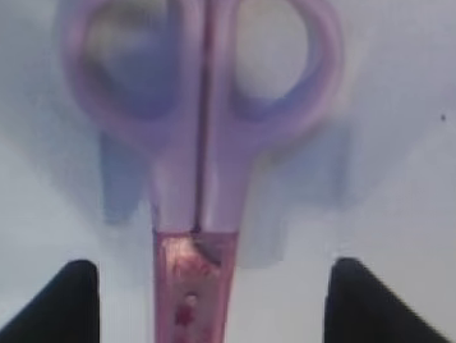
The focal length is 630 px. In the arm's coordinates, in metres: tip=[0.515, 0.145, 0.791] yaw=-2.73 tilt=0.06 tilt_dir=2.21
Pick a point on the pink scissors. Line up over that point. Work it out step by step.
Pink scissors: pixel (198, 197)
Spot straight below the gripper: (212, 260)
Gap right in the picture ≈ -0.003 m
Gap up in the picture ≈ 0.016 m
Picture right, in the arm's axes = (cos(yaw), sin(yaw)) = (cos(-2.73), sin(-2.73)) = (-0.916, -0.400)
Picture up, in the arm's axes = (-sin(yaw), cos(yaw)) = (0.400, -0.916)
Move = gap right × picture right + gap up × picture up = -0.003 × (-0.916, -0.400) + 0.016 × (0.400, -0.916) = (0.009, -0.013) m
New position = tip + move = (0.515, 0.145) + (0.009, -0.013) = (0.524, 0.132) m
Length of the move = √(0.009² + (-0.013)²) = 0.016 m
Lined up before the move (within 0.02 m)? 0.016 < 0.02, so yes
